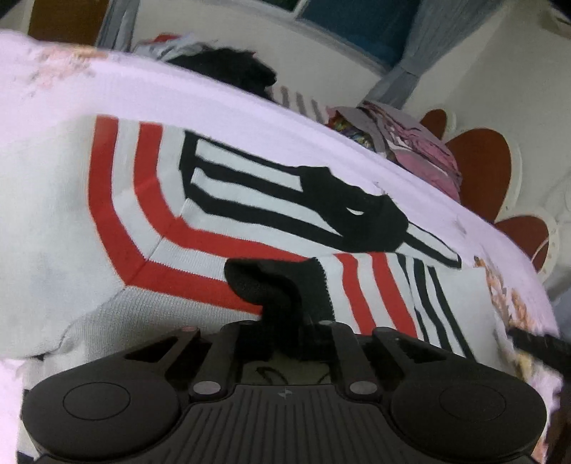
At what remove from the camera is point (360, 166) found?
14.64 inches

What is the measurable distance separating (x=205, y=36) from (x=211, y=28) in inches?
2.55

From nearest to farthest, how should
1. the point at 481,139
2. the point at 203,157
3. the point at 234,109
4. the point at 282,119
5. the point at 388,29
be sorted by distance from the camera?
the point at 203,157
the point at 234,109
the point at 282,119
the point at 481,139
the point at 388,29

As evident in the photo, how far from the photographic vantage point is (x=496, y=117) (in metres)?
1.08

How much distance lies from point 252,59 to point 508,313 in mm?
1296

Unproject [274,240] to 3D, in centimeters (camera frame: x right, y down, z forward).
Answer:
(-0.9, -0.6, 19.9)

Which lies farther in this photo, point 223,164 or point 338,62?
point 338,62

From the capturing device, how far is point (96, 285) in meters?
0.11

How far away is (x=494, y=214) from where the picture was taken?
100.0 centimetres

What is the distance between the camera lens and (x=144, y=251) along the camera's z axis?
0.14 metres

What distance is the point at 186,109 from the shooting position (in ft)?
0.87

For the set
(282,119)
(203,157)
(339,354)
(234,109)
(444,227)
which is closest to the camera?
(339,354)

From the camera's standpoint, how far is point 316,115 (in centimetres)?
133.6

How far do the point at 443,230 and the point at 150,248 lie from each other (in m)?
0.43

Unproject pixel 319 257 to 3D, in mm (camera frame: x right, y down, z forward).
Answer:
(26, 8, 206)

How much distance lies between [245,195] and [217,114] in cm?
14.6

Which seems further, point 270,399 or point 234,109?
point 234,109

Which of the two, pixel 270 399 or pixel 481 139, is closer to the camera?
pixel 270 399

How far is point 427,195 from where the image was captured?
0.45 metres

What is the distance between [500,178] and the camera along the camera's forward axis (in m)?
0.98

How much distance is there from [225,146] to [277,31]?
1.58m

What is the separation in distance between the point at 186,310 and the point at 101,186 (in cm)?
10.1

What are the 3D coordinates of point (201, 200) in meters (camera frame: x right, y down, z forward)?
(-0.062, -0.035, 0.187)
